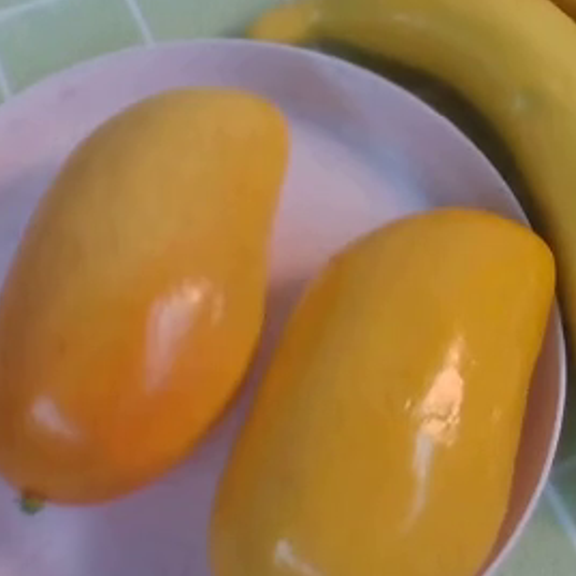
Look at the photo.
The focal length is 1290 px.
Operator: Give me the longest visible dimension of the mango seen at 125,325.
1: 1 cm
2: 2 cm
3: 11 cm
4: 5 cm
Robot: 3
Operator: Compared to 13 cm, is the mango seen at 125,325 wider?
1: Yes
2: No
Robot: 2
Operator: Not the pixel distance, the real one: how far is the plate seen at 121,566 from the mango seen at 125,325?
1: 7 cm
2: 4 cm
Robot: 1
